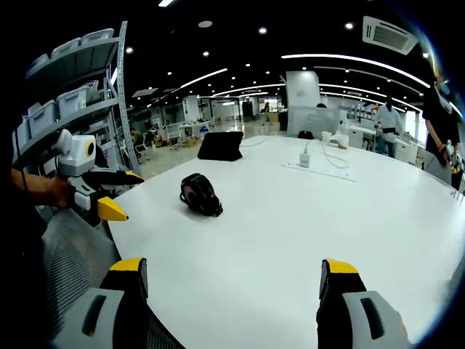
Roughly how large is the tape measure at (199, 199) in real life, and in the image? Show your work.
Physical size: about 9.7 cm
Edge pixels: (188, 177), (208, 215)
Apparent size = sqrt((208 - 188)^2 + (215 - 177)^2) = 43 px
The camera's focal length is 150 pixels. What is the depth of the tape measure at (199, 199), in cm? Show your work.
Distance = focal length * physical size / apparent size = 150 * 9.7 / 43 = 33.8 cm
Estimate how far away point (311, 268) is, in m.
0.190
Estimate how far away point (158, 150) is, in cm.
462.6
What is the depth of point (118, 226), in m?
0.323
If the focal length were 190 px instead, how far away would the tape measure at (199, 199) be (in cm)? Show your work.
Distance = focal length * physical size / apparent size = 190 * 9.7 / 43 = 42.9 cm
